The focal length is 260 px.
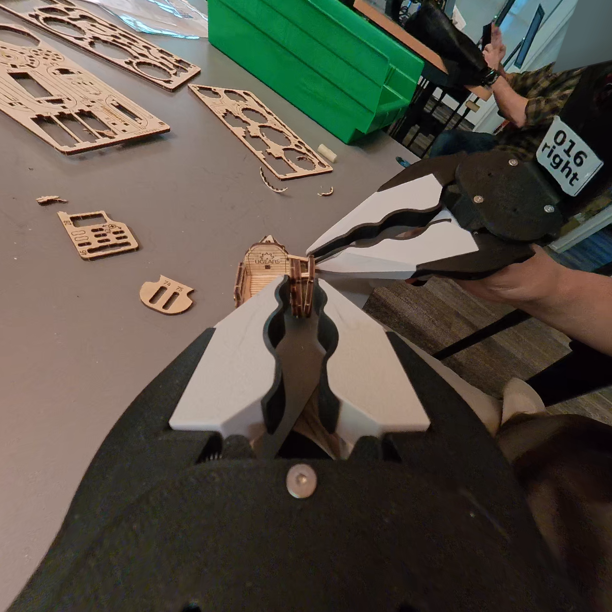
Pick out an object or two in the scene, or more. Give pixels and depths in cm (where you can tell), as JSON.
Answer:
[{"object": "green bin", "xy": [314, 62], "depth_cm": 33.0}, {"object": "small wooden model", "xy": [265, 276]}, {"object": "grey table", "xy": [165, 198], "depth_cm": 18.8}]

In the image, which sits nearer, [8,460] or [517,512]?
[517,512]

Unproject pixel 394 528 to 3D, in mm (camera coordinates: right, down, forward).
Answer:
(15, 38, 44)

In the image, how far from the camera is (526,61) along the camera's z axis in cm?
411.5

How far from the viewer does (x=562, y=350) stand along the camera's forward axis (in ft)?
5.98

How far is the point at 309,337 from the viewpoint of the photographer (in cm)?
17.1

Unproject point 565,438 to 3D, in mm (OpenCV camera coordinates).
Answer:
(212, 108, 210)

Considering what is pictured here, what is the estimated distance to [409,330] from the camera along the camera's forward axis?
132.9 cm

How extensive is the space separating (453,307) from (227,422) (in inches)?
70.74

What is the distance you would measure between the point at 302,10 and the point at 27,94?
11.84 inches

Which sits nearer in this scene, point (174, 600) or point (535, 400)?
point (174, 600)

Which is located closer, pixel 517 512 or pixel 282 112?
pixel 517 512

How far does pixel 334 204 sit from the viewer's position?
0.28 metres

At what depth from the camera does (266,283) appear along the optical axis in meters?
0.15

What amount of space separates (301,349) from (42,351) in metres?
0.12

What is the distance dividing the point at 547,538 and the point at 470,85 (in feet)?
5.25

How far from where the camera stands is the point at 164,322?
0.459 ft

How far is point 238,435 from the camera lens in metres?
0.06
